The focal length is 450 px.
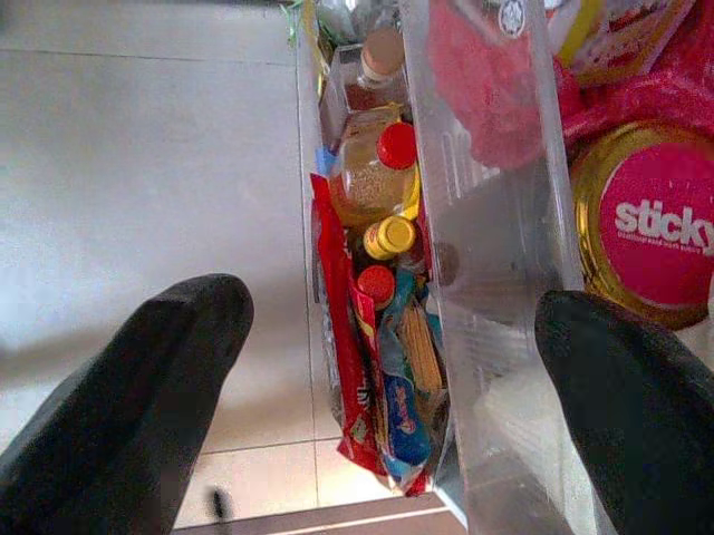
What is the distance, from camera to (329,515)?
2.416 feet

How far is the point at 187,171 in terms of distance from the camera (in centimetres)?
69.5

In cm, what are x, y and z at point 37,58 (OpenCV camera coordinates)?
(-46.2, -29.8, 65.4)

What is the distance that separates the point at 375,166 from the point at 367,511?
0.617m

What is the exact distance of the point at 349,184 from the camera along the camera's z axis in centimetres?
38.5

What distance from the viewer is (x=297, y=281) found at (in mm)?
723

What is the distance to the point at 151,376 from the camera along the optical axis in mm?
62

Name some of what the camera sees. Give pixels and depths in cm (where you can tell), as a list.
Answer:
- lowest door bin [491, 280]
- gold-rimmed jar lid [658, 223]: 12.9 cm

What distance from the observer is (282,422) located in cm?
72.3

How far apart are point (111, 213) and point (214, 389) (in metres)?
0.683

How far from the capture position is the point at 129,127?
679mm

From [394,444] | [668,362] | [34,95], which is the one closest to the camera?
[668,362]

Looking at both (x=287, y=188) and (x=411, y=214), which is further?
(x=287, y=188)

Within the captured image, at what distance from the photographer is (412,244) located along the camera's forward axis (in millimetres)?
353

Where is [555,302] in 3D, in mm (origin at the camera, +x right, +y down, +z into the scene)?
(42, 8, 96)

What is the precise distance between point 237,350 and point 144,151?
0.681m

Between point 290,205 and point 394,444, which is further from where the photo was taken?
point 290,205

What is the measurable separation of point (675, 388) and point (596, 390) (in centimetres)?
1.7
